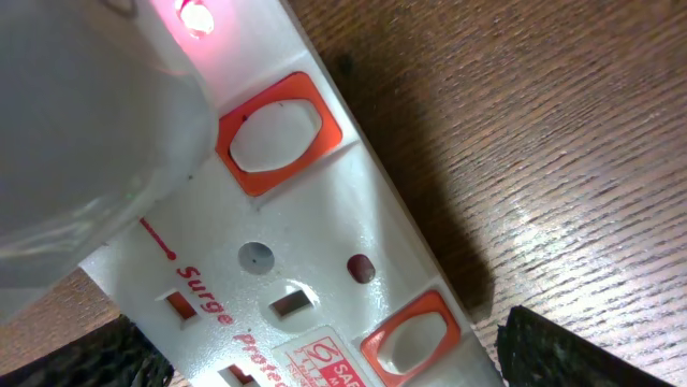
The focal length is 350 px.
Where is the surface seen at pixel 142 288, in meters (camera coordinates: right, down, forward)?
(-0.042, 0.021, 0.074)

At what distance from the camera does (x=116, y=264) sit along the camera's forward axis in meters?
0.072

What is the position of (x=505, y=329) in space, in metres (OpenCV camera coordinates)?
(0.046, 0.038, 0.097)

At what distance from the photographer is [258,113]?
0.062m

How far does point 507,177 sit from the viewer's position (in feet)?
0.292

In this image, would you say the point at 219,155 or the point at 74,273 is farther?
the point at 74,273

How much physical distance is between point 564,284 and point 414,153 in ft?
0.192

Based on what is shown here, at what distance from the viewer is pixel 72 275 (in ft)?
0.345

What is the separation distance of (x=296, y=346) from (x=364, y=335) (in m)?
0.015

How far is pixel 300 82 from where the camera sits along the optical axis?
63mm

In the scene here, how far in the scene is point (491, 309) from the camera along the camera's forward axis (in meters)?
0.101

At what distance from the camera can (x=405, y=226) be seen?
0.072 metres

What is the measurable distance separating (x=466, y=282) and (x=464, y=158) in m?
0.036

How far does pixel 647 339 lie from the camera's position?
0.103m

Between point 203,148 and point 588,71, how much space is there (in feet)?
0.286

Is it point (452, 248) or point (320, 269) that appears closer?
point (320, 269)

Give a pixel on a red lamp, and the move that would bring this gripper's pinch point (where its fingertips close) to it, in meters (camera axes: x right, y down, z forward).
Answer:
(193,16), offset (-0.024, -0.064, -0.038)

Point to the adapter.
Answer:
[64,140]
